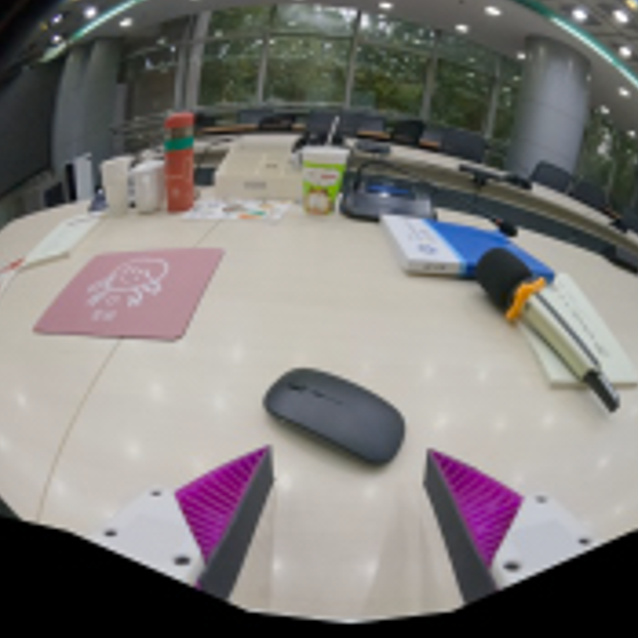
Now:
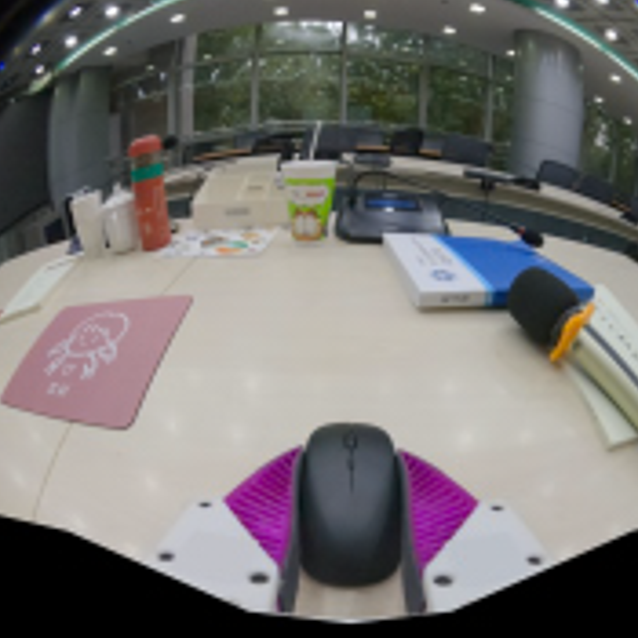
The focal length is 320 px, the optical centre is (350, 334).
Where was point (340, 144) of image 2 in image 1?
[343, 128]
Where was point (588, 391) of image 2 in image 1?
[536, 344]
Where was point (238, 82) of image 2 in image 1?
[246, 58]
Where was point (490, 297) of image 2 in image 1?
[463, 268]
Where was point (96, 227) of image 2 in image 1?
[123, 189]
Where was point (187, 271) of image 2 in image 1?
[214, 231]
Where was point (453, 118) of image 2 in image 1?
[456, 111]
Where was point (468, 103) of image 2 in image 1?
[473, 99]
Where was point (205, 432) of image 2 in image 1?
[246, 341]
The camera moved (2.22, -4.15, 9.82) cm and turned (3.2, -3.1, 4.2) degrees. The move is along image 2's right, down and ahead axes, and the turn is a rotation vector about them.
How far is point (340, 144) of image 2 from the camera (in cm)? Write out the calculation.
In image 1: (343, 128)
Lens distortion: too large to triangulate
Estimated depth ≈ 241.6 cm
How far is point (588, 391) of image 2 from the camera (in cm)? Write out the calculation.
In image 1: (536, 344)
Lens distortion: too large to triangulate
Estimated depth ≈ 24.0 cm
